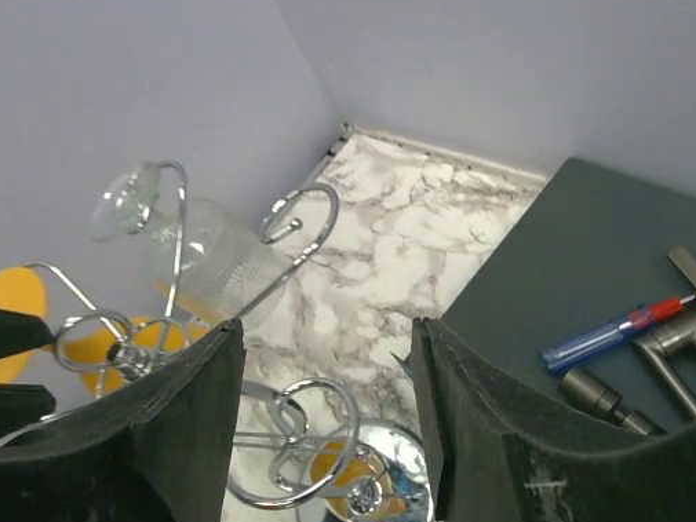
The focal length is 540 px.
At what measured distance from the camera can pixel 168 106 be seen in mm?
641

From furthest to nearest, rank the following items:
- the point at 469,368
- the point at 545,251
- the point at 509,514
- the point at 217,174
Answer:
1. the point at 217,174
2. the point at 545,251
3. the point at 469,368
4. the point at 509,514

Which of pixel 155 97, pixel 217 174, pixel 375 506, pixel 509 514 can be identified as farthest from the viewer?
pixel 217 174

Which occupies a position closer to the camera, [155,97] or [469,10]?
[469,10]

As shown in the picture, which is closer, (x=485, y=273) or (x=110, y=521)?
(x=110, y=521)

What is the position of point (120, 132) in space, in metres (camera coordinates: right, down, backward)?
(-0.257, -0.145, -0.609)

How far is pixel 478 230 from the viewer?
2.045ft

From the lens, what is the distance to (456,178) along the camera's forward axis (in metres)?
0.68

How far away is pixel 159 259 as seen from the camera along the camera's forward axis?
31.9cm

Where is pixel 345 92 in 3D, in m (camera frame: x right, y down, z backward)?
(-0.004, -0.240, -0.771)

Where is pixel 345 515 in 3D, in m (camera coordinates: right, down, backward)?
(-0.002, 0.233, -0.493)

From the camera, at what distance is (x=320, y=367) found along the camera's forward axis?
0.61 meters

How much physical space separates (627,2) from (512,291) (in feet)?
0.85

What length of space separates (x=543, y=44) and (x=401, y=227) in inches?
10.37

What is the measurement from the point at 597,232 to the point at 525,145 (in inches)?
5.76

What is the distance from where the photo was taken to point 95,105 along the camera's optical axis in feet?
1.90

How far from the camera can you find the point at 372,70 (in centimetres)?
68.7

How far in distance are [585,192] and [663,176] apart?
0.07 meters

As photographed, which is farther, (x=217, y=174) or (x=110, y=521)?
(x=217, y=174)

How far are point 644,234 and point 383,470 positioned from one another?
32.5cm

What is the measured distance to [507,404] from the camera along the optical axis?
0.09 meters

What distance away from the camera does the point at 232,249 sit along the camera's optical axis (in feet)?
1.09

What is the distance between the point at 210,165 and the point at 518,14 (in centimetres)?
41.7
